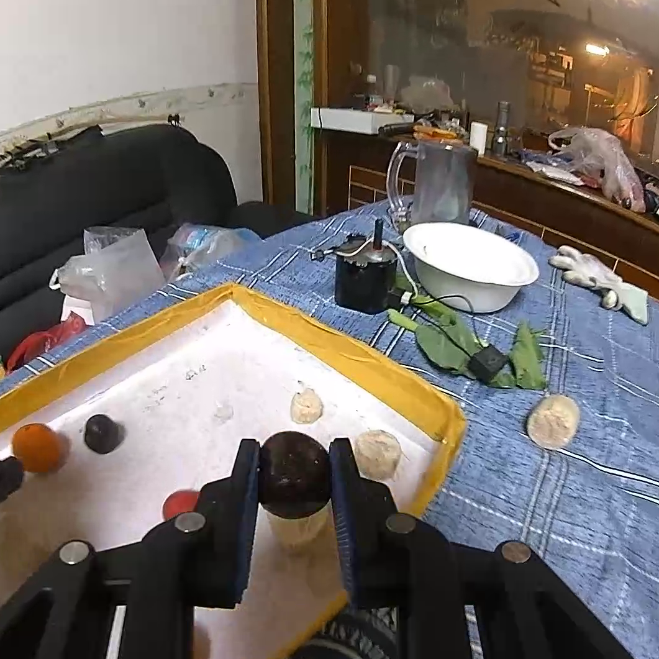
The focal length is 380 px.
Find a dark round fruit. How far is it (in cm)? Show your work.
Location: (294, 465)
Edges: (294, 431), (294, 518)
Size in pixels = 518 - 431 = 87 px
Actual size ≈ 2.7 cm
Depth = focal length × actual size / size in pixels = 380 × 2.7 / 87 = 11.8 cm
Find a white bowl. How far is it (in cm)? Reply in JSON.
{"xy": [459, 260], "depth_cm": 40.4}
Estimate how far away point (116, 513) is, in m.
0.20
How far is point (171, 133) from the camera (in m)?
0.97
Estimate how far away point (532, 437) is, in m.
0.23
